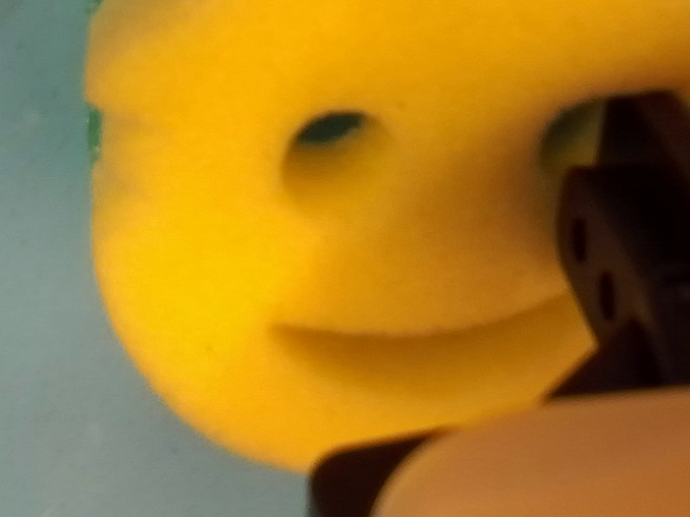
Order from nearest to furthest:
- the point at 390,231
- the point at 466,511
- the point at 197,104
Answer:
the point at 466,511, the point at 197,104, the point at 390,231

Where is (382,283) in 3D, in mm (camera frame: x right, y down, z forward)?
(5, 3, 159)

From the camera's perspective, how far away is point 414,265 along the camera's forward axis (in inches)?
6.27

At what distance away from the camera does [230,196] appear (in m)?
0.143

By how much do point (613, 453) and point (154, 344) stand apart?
89mm

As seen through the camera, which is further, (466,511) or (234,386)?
(234,386)

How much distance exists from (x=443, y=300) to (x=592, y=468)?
0.089 m

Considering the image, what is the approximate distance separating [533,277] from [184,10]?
70mm

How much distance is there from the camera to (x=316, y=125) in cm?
15.6

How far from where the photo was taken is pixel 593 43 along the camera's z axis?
5.64 inches

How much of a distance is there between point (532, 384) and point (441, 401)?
15 mm

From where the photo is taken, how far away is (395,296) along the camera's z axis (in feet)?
0.531

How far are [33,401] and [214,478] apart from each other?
0.159 ft

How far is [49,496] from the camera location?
8.82 inches

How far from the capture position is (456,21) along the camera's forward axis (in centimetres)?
13.6

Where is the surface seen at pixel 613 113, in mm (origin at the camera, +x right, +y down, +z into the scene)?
(37, -20, 152)

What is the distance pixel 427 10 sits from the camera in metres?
0.134

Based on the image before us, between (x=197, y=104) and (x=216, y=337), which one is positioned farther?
(x=216, y=337)

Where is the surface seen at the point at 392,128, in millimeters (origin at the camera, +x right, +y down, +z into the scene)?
(6, -17, 144)

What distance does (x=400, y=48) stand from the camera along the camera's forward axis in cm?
13.6

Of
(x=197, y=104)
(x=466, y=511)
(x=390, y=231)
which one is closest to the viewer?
(x=466, y=511)

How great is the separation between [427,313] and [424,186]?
2.4 centimetres
